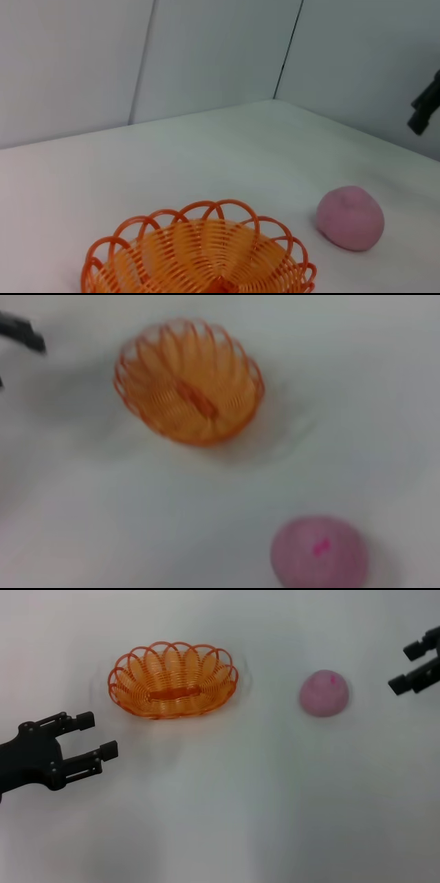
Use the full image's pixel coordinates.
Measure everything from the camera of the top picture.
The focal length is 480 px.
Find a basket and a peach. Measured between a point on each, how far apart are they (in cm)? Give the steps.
Basket: at (198, 260), depth ≈ 35.6 cm
Peach: at (351, 217), depth ≈ 44.5 cm
Difference across the image ≈ 13.2 cm
Depth difference = 44.5 - 35.6 = 8.9 cm
Total distance = √(difference across the image² + depth difference²) = √(13.2² + 8.9²) = 15.9 cm
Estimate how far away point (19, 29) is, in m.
0.449
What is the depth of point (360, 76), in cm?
88.9
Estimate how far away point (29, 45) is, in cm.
46.4
